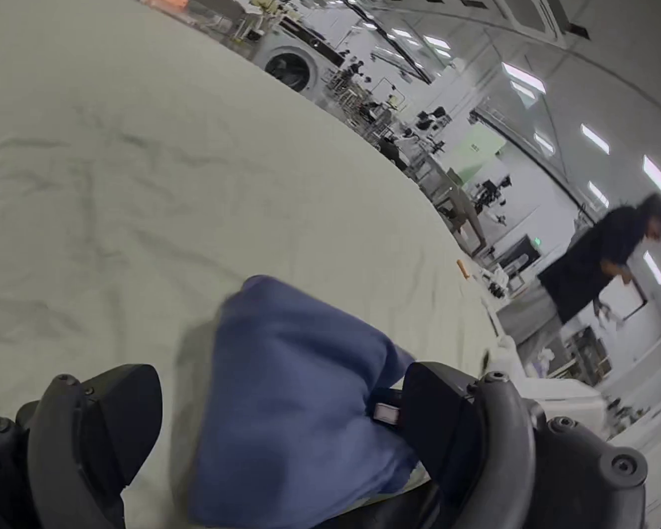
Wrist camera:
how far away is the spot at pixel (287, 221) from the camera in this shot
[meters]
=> 0.334 m
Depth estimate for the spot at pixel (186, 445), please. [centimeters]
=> 12.5 cm
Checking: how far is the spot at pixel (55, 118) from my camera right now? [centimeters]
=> 14.7 cm
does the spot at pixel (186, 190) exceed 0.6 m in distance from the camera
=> No
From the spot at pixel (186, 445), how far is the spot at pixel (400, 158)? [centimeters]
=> 548.4 cm
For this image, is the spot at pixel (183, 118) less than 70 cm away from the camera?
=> Yes
